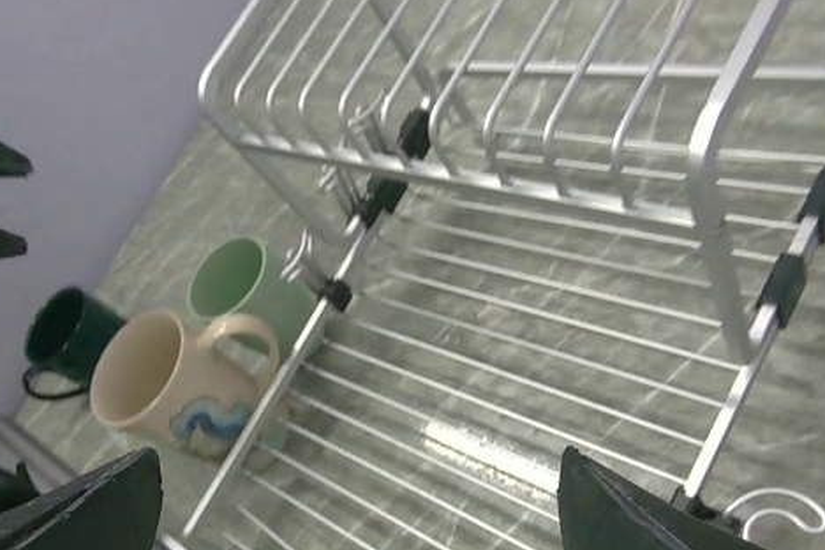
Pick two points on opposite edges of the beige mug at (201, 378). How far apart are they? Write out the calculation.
True span ≈ 12.1 cm
Edges: (108, 347), (260, 398)
Span in the image = √((260 − 108)² + (398 − 347)²) = 160 px
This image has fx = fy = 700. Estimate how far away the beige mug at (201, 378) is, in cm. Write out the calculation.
Depth = focal length × true span / span in the image = 700 × 12.1 / 160 = 52.9 cm
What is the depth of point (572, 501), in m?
0.136
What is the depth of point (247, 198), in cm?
75.6
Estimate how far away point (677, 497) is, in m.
0.338
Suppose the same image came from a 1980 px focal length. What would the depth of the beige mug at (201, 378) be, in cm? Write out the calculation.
Depth = focal length × true span / span in the image = 1980 × 12.1 / 160 = 149.7 cm
